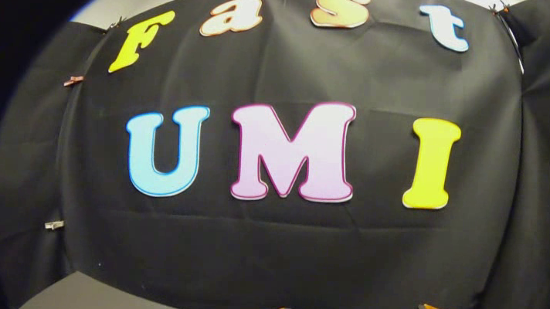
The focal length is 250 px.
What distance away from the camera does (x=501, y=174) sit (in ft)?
1.91

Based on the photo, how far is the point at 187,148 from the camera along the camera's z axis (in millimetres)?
769

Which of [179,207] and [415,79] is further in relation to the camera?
[179,207]

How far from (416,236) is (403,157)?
28.3 cm

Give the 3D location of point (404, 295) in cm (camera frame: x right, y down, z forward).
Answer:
(40.3, 52.5, 62.3)

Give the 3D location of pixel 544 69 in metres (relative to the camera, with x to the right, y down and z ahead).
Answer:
(0.830, -0.443, 0.448)

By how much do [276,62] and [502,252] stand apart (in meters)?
1.05

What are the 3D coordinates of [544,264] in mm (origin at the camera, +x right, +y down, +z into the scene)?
(767, 326, 346)

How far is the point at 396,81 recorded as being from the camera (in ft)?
2.19

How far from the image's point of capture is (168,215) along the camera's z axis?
778 mm

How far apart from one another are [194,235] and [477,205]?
930mm

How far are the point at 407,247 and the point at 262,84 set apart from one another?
719 millimetres

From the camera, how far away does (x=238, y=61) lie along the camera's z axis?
756 millimetres

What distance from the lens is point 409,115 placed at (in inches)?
25.83

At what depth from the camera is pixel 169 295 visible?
77.7cm

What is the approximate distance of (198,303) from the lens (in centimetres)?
75.4

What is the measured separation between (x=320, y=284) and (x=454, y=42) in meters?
1.04

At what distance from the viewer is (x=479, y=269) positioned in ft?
1.88

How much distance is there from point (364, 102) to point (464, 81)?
0.35m

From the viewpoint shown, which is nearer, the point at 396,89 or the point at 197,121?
the point at 396,89
